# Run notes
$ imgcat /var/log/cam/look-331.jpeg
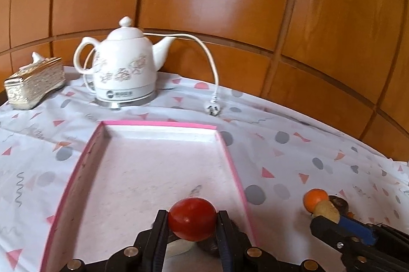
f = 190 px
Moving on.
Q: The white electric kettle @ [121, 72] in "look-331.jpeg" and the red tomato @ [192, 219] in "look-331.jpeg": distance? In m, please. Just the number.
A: 0.329
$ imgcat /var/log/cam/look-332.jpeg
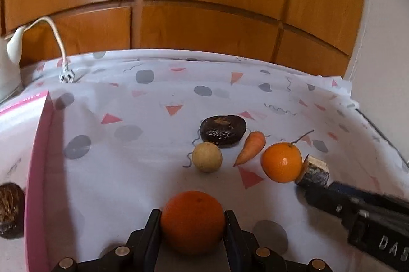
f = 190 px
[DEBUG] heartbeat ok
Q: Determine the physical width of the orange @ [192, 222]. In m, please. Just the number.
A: 0.035
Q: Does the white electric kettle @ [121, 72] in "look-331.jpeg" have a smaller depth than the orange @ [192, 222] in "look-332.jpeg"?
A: no
